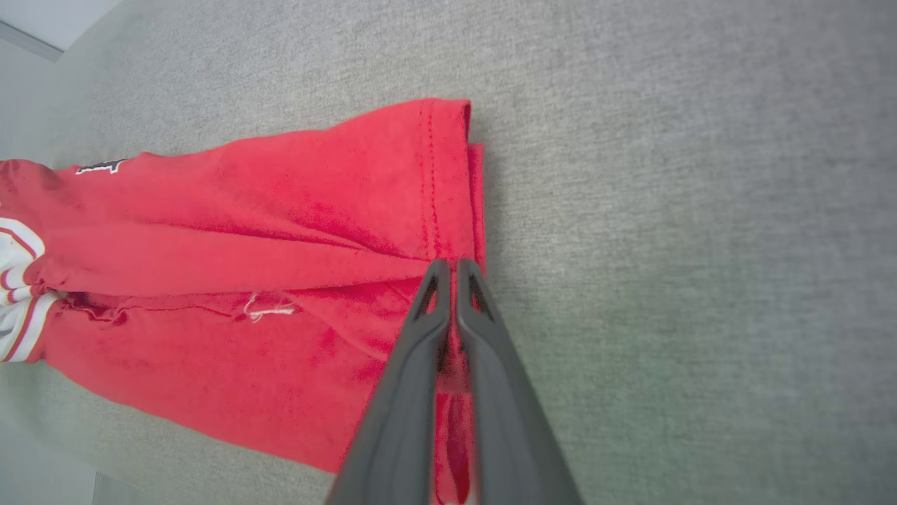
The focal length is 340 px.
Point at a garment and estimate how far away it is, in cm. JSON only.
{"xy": [213, 268], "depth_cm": 16.1}
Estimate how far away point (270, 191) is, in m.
0.159
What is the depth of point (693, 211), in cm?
10.5
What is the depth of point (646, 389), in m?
0.105
